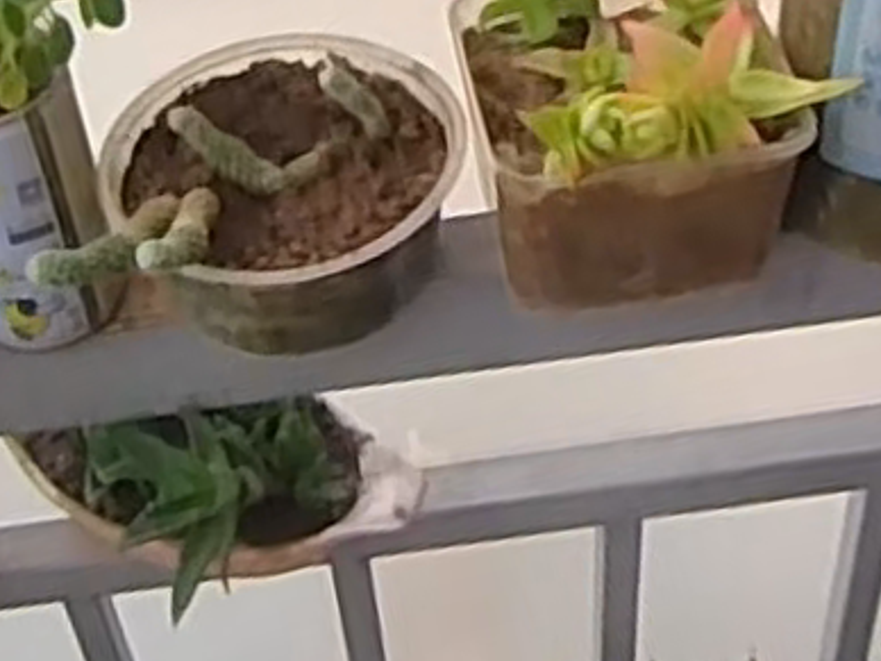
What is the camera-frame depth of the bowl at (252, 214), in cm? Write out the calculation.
Edge pixels: (41, 254), (438, 254)
Physical size parallel to the image plane ~ 15.9 cm
Size in pixels = 438 - 41 = 397 px
Focal length ~ 1510 px
Depth = focal length * physical size / size in pixels = 1510 * 15.9 / 397 = 60.5 cm
